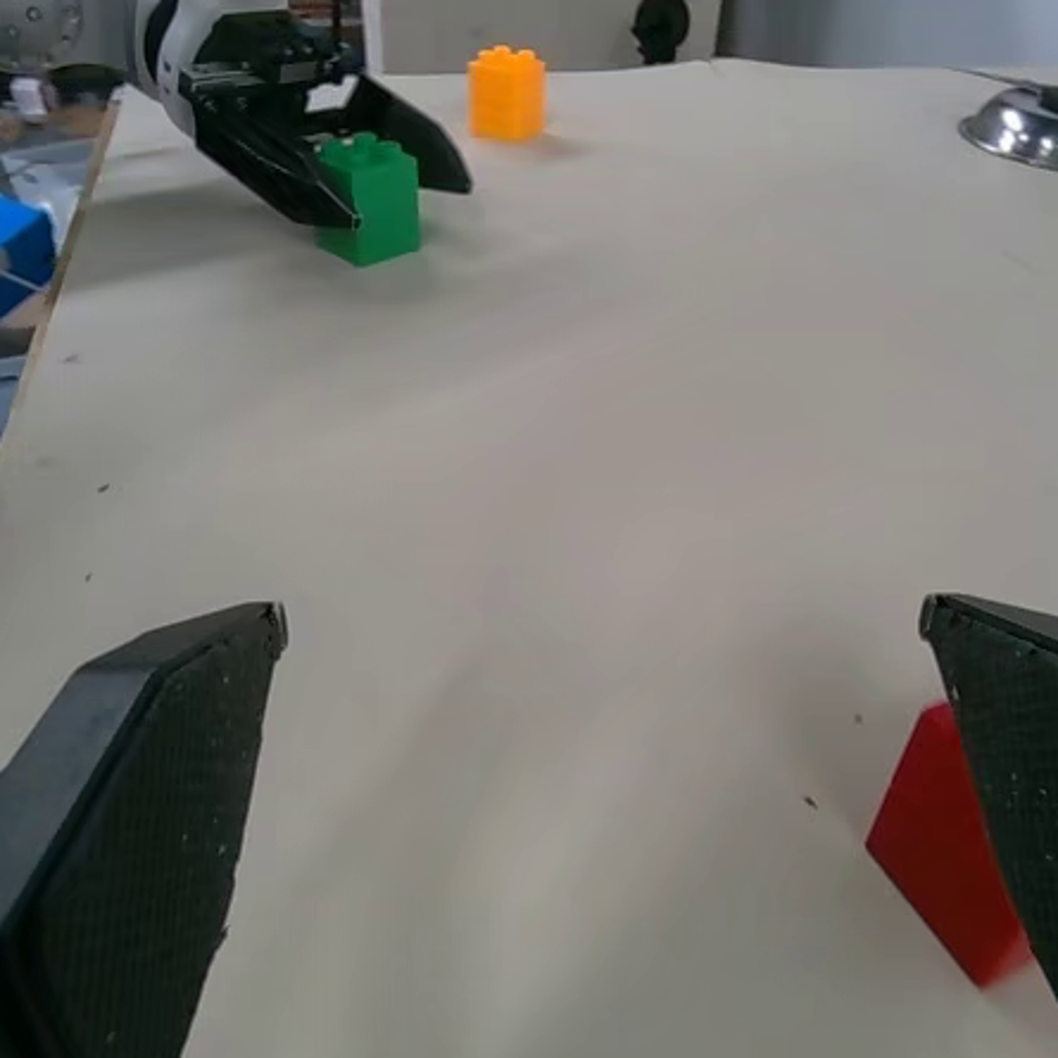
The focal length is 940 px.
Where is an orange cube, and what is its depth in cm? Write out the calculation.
Position in the image: (502, 79)
Edge pixels: (506, 46), (506, 139)
Size in the image = 139 - 46 = 93 px
Actual size ~ 5.4 cm
Depth = focal length * actual size / size in the image = 940 * 5.4 / 93 = 54.6 cm
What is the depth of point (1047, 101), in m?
0.57
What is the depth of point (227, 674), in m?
0.09
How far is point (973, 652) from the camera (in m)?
0.09
